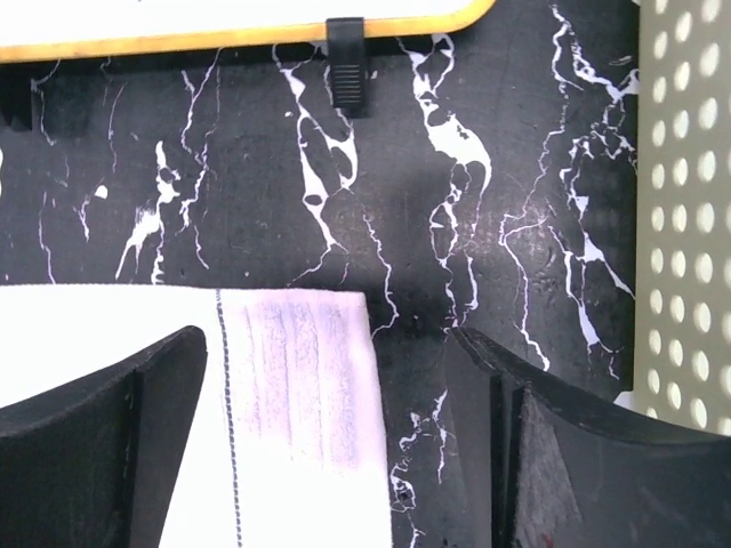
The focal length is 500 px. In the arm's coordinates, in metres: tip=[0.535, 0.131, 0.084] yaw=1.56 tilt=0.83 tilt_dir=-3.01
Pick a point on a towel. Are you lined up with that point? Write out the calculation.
Towel: at (281, 484)
Spot straight below the gripper: (351, 310)
Gap right in the picture ≈ -0.034 m
Gap up in the picture ≈ -0.082 m
Picture right, in the arm's axes = (cos(yaw), sin(yaw)) = (cos(1.56), sin(1.56)) = (0.011, 1.000)
Picture up, in the arm's axes = (-sin(yaw), cos(yaw)) = (-1.000, 0.011)
Move = gap right × picture right + gap up × picture up = -0.034 × (0.011, 1.000) + (-0.082) × (-1.000, 0.011) = (0.082, -0.035) m
Target = tip + move = (0.535, 0.131) + (0.082, -0.035) = (0.617, 0.096) m
Distance to move = √(0.082² + (-0.035)²) = 0.089 m
Lined up (within 0.02 m)? 0.089 ≥ 0.02, so no
